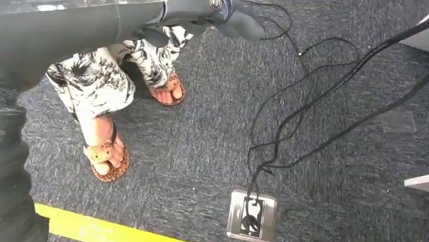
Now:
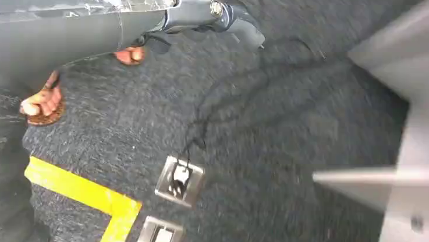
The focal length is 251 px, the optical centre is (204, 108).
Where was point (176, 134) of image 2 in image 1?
[235, 166]
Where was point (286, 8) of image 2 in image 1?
[314, 11]
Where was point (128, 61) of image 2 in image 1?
[170, 101]
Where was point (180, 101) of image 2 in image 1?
[231, 130]
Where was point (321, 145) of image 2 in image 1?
[401, 143]
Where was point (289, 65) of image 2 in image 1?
[335, 65]
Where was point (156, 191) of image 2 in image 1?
[228, 233]
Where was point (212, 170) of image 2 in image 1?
[284, 197]
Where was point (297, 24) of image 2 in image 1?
[330, 23]
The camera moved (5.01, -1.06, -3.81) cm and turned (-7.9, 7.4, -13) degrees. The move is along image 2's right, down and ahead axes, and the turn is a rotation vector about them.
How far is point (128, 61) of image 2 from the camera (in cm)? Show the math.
In image 1: (170, 101)
Lens distortion: small
With the camera's turn undone = (170, 101) rotated by (7.9, -7.4, 13) degrees = (142, 54)
Parallax in x = 142 - 128 = 14 px
Pixels from centre = 142 - 204 = -62 px
Depth = (focal length × move right - pixels from centre × move ahead) / parallax = (251 × 5.01 - (-62) × (-3.81)) / 14 = (1257.51 - 236.22) / 14 = 1021.29 / 14 = 72.9 cm
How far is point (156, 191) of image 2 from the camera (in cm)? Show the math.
In image 1: (228, 233)
Lens distortion: small
With the camera's turn undone = (228, 233) rotated by (7.9, -7.4, 13) degrees = (172, 191)
Parallax in x = 172 - 156 = 16 px
Pixels from centre = 172 - 204 = -32 px
Depth = (focal length × move right - pixels from centre × move ahead) / parallax = (251 × 5.01 - (-32) × (-3.81)) / 16 = (1257.51 - 121.92) / 16 = 1135.59 / 16 = 71.0 cm
